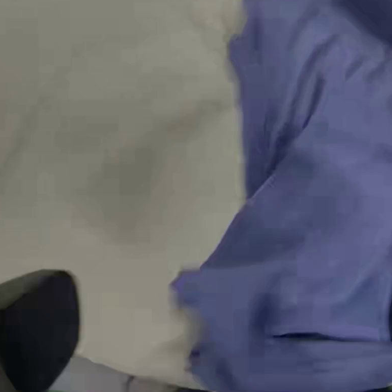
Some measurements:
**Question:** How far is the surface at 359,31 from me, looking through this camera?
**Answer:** Estimated at 21.8 cm.

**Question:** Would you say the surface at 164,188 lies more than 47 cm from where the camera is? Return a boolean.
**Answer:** False

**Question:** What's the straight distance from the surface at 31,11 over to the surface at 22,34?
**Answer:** About 3.2 cm apart.

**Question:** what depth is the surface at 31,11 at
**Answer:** Around 22.0 cm.

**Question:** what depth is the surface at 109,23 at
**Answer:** Somewhere near 21.6 cm.

